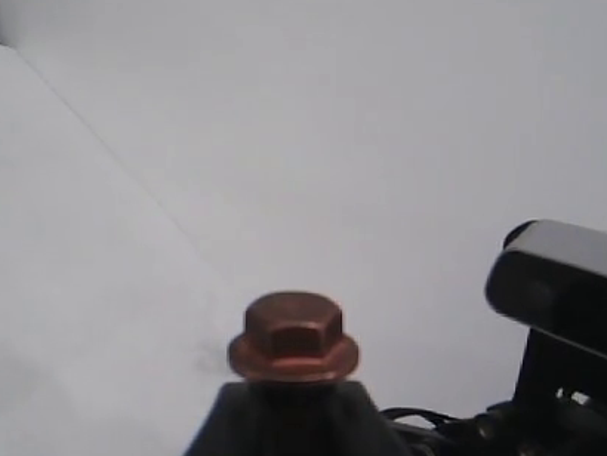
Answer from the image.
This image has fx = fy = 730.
does pixel (x=54, y=339) sit closer to the lens than pixel (x=110, y=31) does Yes
What's the distance to pixel (x=51, y=76) from the camera position? 63.6 centimeters
What depth would a depth sensor at the camera report for pixel (x=326, y=116)? 59.6 centimeters
